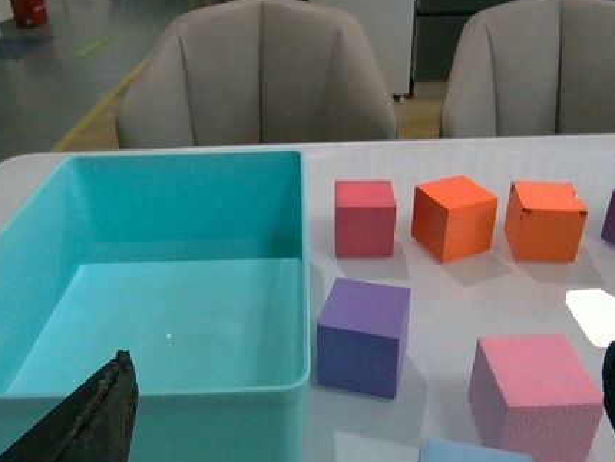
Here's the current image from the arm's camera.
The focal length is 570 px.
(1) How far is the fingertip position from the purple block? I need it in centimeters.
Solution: 29.5 centimeters
